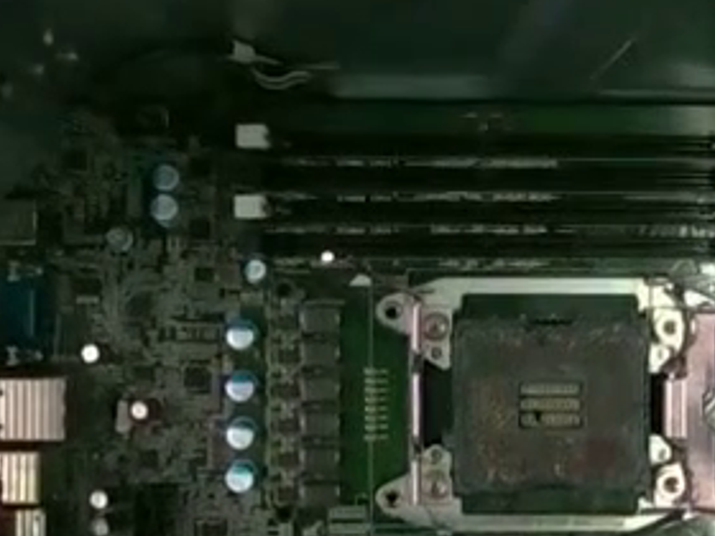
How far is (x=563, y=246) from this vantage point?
30.5cm

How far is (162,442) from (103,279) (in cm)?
5.2

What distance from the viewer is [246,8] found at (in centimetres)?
22.1

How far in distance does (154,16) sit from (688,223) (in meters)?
0.171

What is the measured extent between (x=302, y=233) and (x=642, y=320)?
0.344 feet

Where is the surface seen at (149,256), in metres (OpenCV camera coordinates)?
(-0.062, -0.003, 0.306)

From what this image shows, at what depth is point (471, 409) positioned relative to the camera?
30.1 centimetres

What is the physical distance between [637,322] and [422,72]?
9.9 cm

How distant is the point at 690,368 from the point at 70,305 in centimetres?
18.6

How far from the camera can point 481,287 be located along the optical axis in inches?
11.98

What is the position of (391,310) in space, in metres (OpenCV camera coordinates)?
(0.010, 0.013, 0.304)

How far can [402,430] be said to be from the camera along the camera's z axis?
0.302 meters

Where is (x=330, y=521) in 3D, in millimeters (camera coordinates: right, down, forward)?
(-8, 76, 301)

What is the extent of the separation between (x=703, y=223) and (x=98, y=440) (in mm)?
193

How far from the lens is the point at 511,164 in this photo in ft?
1.004

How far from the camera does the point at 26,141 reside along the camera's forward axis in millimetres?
239

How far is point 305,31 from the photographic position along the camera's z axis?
0.238 metres

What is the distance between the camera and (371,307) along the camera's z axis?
0.999 ft
